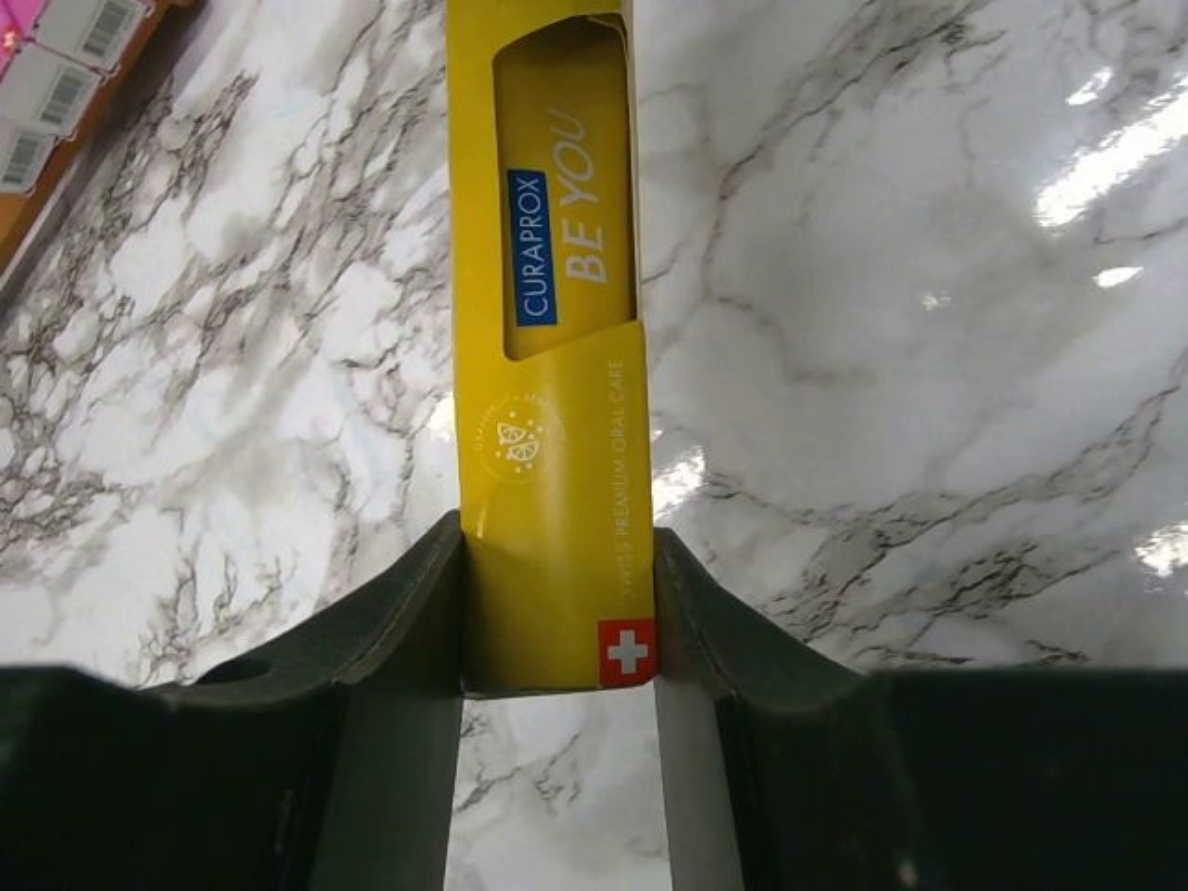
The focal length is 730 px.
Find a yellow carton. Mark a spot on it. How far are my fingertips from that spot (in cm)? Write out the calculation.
Where the fingertips would meet: at (567, 546), depth ≈ 14.9 cm
Yellow carton: at (550, 370), depth ≈ 12.6 cm
Ahead = object depth - fingertip depth = 12.6 - 14.9 = -2.3 cm
Right of the fingertips ≈ -0.2 cm
Down from the fingertips ≈ -3.3 cm
Straight-line distance = √(ahead² + right² + down²) = √((-2.3)² + (-0.2)² + (-3.3)²) = 4.0 cm
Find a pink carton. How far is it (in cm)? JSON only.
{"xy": [93, 32], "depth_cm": 28.7}
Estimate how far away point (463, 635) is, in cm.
11.4
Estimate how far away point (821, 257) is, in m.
0.21
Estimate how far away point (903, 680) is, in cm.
3.4
